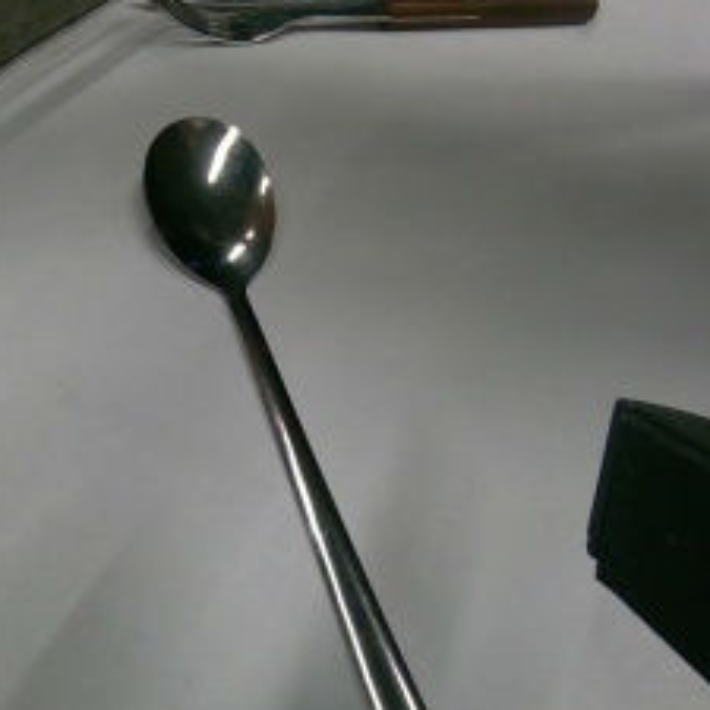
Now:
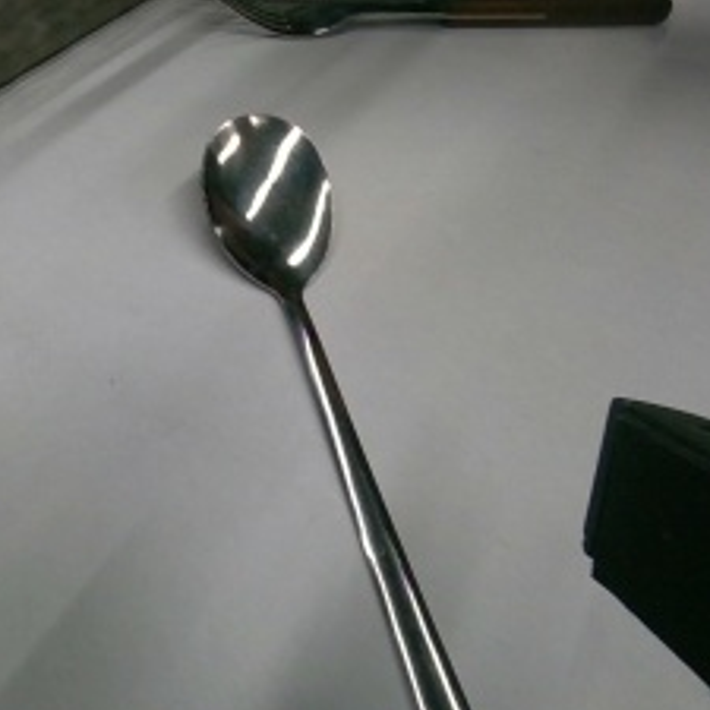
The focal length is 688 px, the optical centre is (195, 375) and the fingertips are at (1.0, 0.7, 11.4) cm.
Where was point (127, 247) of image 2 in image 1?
[72, 250]
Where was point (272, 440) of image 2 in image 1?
[219, 432]
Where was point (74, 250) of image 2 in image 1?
[19, 255]
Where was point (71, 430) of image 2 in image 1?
[20, 431]
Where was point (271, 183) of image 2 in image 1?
[212, 183]
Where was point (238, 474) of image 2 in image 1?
[185, 467]
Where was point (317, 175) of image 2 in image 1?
[257, 174]
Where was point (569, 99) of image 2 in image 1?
[504, 96]
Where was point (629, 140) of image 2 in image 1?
[563, 134]
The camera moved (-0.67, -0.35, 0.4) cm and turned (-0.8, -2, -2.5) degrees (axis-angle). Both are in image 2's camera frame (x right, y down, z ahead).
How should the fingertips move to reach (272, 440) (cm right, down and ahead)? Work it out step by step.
In image 1: (219, 432)
Lens distortion: small
Corrected for the turn = (219, 432) rotated by (0.8, 2, 2.5) degrees = (241, 424)
Disparity in x = 241 - 272 = -31 px
Pixels from centre = 241 - 195 = 46 px
Depth = (focal length * move right - pixels from centre * move ahead) / disparity = (688 * (-0.67) - 46 * 0.4) / (-31) = (-460.96 - 18.4) / (-31) = -479.36 / (-31) = 15.5 cm
Right of the camera = (x - centre x) * depth / focal length = (272 - 195) * 15.5 / 688 = 1.7 cm
Down from the camera = (y - centre y) * depth / focal length = (440 - 375) * 15.5 / 688 = 1.5 cm
Offset = (right, down, depth) - fingertips = (1.7, 1.5, 15.5) - (1.0, 0.7, 11.4) = (0.7, 0.8, 4.1) cm
Would closing now pinch that exact spot? no
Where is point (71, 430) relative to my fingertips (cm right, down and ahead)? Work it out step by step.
In image 1: (20, 431)
Lens distortion: small
Corrected for the turn = (20, 431) rotated by (0.8, 2, 2.5) degrees = (43, 414)
Disparity in x = 43 - 71 = -28 px
Pixels from centre = 43 - 195 = -152 px
Depth = (focal length * move right - pixels from centre * move ahead) / disparity = (688 * (-0.67) - (-152) * 0.4) / (-28) = (-460.96 - (-60.8)) / (-28) = -400.16 / (-28) = 14.3 cm
Right of the camera = (x - centre x) * depth / focal length = (71 - 195) * 14.3 / 688 = -2.6 cm
Down from the camera = (y - centre y) * depth / focal length = (430 - 375) * 14.3 / 688 = 1.1 cm
Offset = (right, down, depth) - fingertips = (-2.6, 1.1, 14.3) - (1.0, 0.7, 11.4) = (-3.6, 0.4, 2.9) cm
Would closing now pinch that exact spot? no
